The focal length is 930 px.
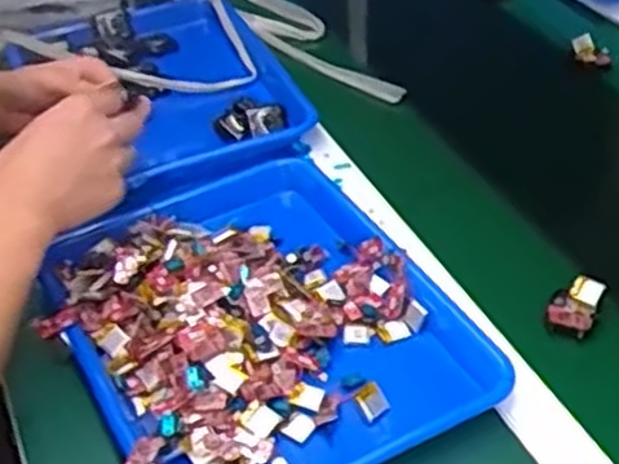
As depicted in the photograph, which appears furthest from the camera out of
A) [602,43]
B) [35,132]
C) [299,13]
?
[299,13]

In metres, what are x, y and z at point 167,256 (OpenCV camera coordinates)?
(-0.108, 0.019, 0.717)

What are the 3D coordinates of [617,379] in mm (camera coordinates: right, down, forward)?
(266, 128, 785)

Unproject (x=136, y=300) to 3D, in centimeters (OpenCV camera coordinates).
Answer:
(-12.4, 4.9, 67.7)

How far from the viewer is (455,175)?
0.89 m

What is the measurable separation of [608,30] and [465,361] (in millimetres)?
547

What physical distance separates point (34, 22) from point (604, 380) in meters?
0.72

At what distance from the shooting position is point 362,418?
24.36 inches

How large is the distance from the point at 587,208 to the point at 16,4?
25.64 inches

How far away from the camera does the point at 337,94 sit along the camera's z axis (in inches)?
36.80

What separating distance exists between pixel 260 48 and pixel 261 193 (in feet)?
0.81

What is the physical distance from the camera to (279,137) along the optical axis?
2.868 feet

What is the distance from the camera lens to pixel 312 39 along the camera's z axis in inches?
42.73

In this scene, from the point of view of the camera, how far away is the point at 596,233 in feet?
2.75

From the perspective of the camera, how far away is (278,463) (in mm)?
589

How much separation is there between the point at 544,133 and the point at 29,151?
0.49 m

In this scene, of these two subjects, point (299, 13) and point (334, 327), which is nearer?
point (334, 327)

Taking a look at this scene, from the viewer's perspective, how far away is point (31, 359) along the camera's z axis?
663 mm

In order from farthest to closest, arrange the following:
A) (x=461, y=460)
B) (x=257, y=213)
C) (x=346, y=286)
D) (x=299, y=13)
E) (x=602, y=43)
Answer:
(x=299, y=13) → (x=602, y=43) → (x=257, y=213) → (x=346, y=286) → (x=461, y=460)

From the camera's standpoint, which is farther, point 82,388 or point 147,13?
point 147,13

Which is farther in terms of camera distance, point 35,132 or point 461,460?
point 35,132

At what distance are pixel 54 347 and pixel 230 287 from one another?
13.1 centimetres

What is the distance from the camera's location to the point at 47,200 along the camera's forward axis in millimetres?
642
